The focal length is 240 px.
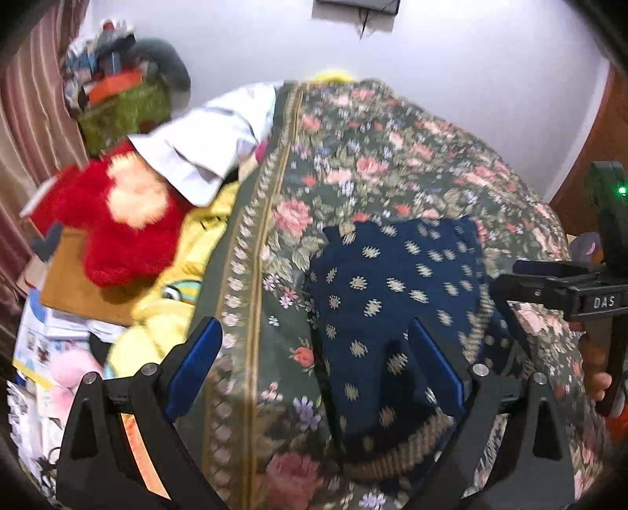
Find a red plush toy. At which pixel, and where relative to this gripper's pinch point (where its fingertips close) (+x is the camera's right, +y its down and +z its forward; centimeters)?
(114, 219), offset (-27.9, -8.0, 11.7)

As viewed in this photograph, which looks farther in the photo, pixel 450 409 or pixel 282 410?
pixel 282 410

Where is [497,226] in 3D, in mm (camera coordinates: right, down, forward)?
(284, -40, 295)

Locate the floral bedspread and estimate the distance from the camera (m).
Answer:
(412, 149), 0.476 m

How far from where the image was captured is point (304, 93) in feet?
1.70

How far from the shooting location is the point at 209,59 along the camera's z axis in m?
0.93

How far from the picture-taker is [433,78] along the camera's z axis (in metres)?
0.99

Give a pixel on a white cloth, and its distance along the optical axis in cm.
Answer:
[212, 137], 37.9 cm

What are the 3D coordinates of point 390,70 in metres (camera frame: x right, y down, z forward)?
(0.415, -0.998, 1.001)

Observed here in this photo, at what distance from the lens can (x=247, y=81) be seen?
107.5 cm

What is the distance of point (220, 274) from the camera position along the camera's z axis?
0.21 m

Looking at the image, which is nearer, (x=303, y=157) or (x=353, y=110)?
(x=303, y=157)

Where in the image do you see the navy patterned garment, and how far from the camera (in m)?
(393,298), 0.154 m

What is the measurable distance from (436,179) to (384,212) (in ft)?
0.50

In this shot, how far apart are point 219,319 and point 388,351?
0.13 m

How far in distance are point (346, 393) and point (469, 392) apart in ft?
0.30

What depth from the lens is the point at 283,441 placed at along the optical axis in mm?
132

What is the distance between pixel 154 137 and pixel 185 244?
218 mm

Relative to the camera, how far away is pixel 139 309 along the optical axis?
0.21 meters

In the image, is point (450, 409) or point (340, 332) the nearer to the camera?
point (450, 409)

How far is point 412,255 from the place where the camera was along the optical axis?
17.8 centimetres
